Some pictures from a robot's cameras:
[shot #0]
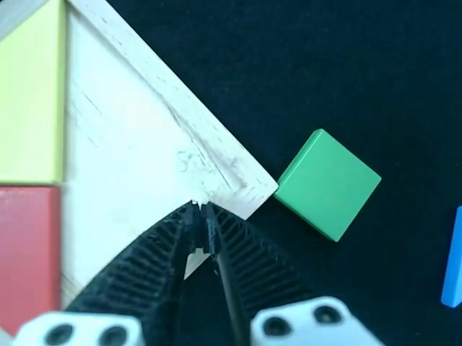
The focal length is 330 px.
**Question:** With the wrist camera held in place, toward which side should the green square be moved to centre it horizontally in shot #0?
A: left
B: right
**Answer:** A

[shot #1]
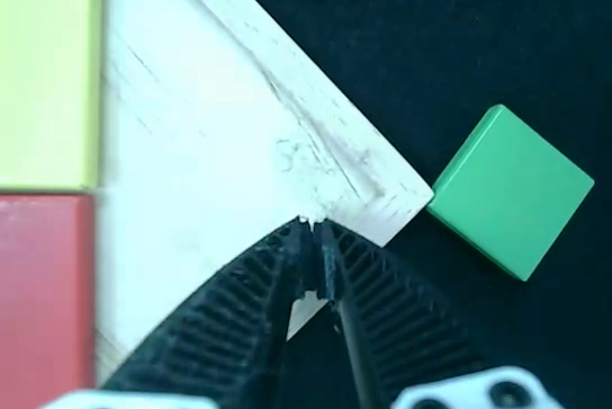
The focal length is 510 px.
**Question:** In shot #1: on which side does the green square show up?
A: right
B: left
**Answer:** A

